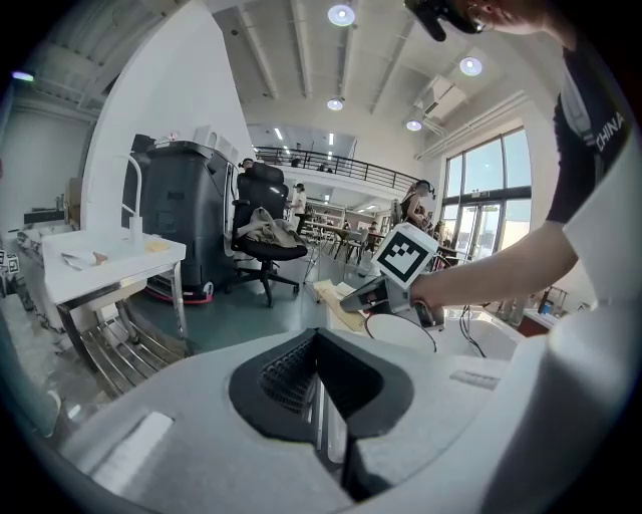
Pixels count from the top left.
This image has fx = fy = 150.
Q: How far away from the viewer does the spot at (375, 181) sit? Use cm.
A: around 551.7 cm
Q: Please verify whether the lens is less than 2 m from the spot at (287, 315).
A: yes
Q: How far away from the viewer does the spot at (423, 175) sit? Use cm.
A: around 524.4 cm
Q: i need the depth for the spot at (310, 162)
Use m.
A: around 5.631 m
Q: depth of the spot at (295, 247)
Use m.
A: around 1.201 m
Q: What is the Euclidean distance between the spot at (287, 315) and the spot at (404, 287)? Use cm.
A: around 100.4 cm
